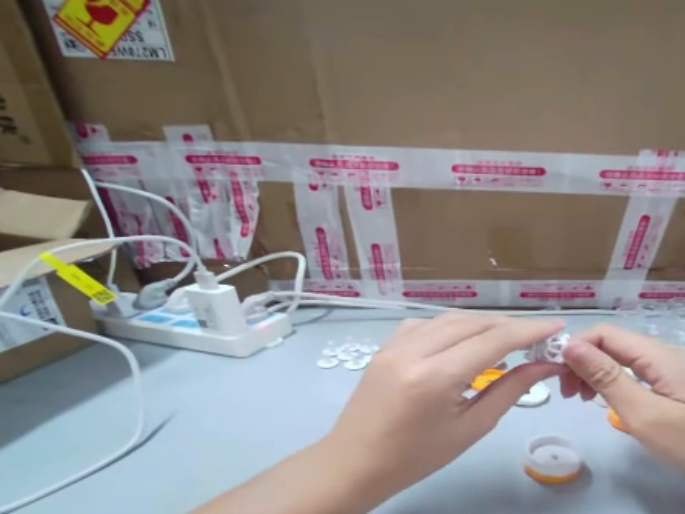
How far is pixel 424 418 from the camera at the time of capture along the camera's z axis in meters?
0.177

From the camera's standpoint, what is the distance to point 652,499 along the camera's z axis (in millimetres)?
203

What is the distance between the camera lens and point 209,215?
1.898 ft

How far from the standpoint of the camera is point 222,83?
498 mm

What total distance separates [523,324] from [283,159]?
1.214 feet

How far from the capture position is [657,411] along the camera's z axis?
16.4 centimetres

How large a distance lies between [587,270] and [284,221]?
12.75 inches

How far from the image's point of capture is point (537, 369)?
0.663ft

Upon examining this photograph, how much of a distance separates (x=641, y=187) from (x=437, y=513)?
1.286 feet

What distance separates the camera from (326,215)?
1.722 ft

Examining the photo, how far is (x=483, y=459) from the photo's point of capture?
0.853 feet

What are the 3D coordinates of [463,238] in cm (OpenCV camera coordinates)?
(12.3, -2.8, 49.7)

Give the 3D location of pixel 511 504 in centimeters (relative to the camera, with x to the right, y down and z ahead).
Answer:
(8.4, 17.0, 21.8)

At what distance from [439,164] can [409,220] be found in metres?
0.078

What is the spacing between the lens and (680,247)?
43.5 cm

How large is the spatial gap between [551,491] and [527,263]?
32.9cm

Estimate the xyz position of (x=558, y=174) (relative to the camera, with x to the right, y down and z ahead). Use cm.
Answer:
(19.3, -10.3, 42.9)
